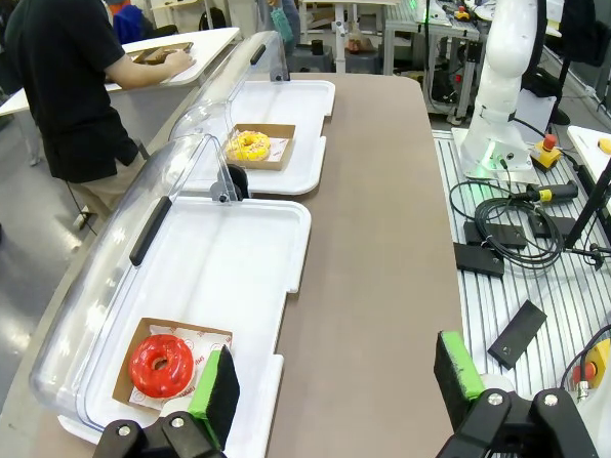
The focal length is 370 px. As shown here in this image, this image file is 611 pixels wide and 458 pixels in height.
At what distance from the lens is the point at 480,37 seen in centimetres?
196.2

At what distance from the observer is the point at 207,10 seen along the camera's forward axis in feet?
11.73

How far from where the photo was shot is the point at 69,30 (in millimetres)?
684

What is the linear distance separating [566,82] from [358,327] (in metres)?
4.12

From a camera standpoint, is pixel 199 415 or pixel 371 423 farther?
pixel 371 423

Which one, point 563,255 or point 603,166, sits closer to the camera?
point 563,255

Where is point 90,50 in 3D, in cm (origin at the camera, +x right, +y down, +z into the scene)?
(-53.9, -45.5, 75.5)

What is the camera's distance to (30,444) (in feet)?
3.47

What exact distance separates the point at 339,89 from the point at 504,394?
98.2 cm

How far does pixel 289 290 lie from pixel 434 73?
249.1 centimetres

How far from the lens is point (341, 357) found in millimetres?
473

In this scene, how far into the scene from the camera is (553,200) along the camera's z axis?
0.83 m

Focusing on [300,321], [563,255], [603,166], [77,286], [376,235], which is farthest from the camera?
[603,166]

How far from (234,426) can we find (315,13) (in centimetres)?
495.6

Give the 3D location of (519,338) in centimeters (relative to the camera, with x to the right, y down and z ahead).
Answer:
(40.3, 20.3, 59.9)

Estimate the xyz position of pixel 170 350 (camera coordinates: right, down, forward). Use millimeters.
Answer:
(-176, 158, 446)

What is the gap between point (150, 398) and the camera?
0.42m

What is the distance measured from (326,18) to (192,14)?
1.72 meters

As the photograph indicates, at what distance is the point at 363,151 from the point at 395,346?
1.431 feet

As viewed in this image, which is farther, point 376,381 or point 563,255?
point 563,255

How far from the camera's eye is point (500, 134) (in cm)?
85.8

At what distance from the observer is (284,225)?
0.62 metres

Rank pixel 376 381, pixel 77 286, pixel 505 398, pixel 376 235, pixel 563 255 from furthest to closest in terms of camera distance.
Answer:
pixel 563 255
pixel 376 235
pixel 376 381
pixel 77 286
pixel 505 398
